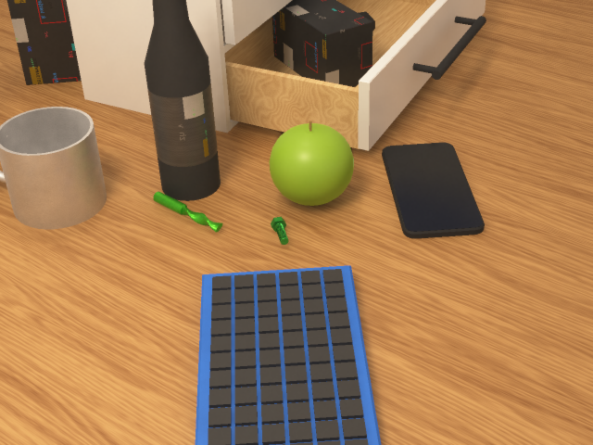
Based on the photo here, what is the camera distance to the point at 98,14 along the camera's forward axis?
1.02 metres

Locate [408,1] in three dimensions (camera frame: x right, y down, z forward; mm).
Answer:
(154, -305, 1279)

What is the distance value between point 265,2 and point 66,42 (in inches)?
10.39

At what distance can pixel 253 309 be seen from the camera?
759mm

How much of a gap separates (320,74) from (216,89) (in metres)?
0.13

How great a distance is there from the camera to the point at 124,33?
1.02 meters

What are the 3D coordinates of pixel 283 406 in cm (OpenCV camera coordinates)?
(-0.9, 13.4, 67.5)

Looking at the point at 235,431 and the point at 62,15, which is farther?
the point at 62,15

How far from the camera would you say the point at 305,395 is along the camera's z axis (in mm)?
679

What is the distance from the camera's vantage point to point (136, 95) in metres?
1.06

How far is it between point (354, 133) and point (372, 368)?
0.32 metres

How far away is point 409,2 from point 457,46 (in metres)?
0.24

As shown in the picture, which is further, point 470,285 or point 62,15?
point 62,15

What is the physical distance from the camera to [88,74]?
107.9 centimetres

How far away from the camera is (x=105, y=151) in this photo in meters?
1.00

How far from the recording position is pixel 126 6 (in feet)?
3.27

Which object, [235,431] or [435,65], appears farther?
[435,65]
